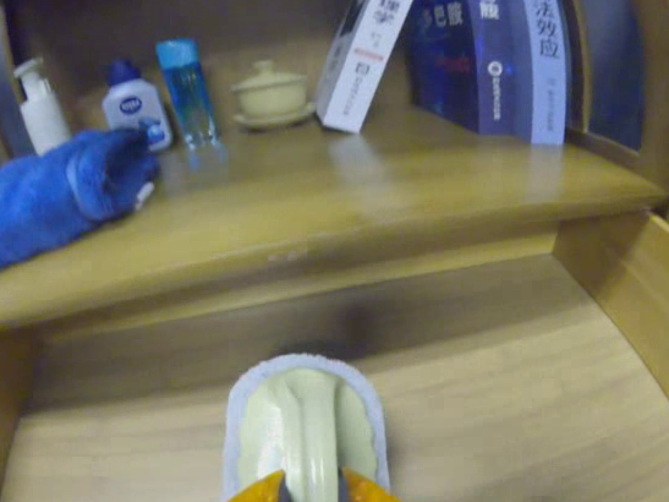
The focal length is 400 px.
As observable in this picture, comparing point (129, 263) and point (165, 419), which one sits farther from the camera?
point (165, 419)

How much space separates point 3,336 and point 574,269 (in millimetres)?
483

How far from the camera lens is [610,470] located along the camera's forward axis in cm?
14.8

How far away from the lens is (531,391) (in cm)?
21.0

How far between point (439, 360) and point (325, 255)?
0.127 m

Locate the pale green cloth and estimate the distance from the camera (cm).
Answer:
(307, 427), 13.1 cm

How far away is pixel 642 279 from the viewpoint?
0.726 ft

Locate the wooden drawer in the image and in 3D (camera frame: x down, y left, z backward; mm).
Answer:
(504,421), at (106, -99, -193)

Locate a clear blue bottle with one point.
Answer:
(186, 91)

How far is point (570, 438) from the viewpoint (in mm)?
173

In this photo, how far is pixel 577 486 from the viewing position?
14.5 centimetres

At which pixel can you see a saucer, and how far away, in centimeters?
[273, 123], 37.0 centimeters

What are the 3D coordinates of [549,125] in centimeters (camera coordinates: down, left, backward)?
(-12.6, -17.2, -27.9)

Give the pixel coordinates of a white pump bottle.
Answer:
(42, 107)

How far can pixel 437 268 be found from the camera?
33.2 centimetres

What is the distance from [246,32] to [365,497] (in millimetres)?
501

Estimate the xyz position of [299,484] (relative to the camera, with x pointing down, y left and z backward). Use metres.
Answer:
(0.091, 0.012, -0.115)

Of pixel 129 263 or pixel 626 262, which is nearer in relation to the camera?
pixel 129 263

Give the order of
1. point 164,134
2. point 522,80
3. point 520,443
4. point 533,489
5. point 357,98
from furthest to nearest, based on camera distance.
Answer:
point 164,134, point 357,98, point 522,80, point 520,443, point 533,489

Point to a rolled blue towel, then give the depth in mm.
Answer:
(31,206), 181 mm

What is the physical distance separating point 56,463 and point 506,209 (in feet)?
1.065

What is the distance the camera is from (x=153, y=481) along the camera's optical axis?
174 millimetres

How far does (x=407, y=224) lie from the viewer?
175mm
